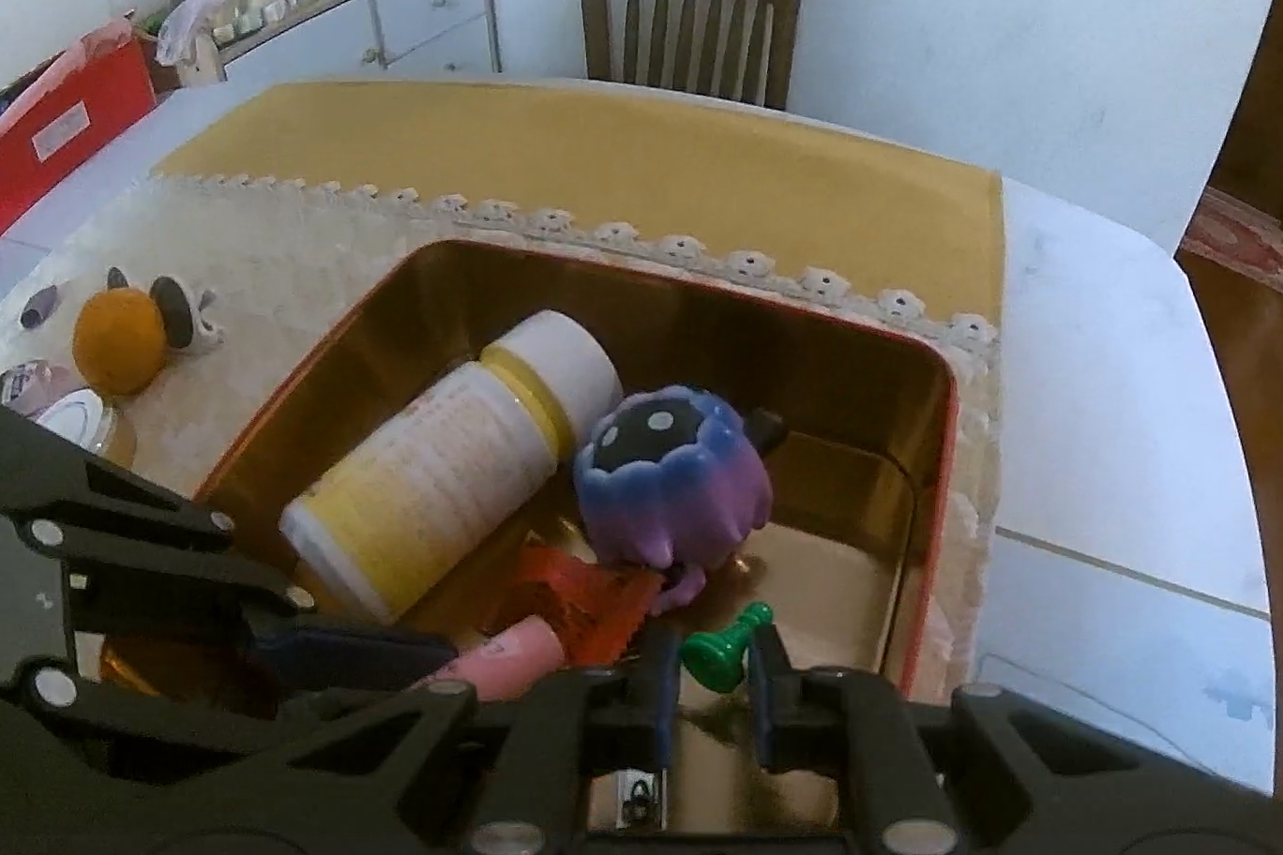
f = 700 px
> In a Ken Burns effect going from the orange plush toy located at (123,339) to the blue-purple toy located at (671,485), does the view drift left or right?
Right
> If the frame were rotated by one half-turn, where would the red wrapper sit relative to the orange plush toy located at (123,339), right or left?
Left
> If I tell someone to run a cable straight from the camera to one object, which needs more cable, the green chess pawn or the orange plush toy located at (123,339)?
The orange plush toy
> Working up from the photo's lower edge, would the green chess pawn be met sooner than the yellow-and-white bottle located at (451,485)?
Yes
